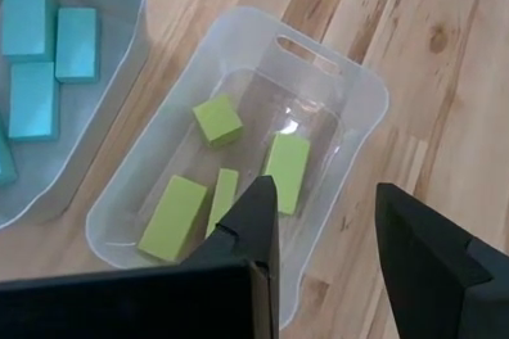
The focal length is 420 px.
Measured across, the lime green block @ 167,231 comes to 31 mm.
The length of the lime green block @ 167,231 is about 60 mm.
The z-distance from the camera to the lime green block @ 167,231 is 312 mm.
